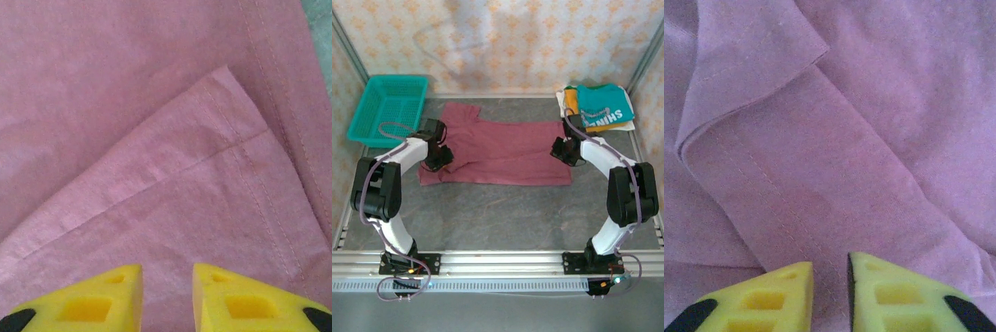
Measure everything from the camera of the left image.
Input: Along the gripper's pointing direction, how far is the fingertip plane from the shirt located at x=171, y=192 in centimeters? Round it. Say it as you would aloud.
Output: Six centimetres
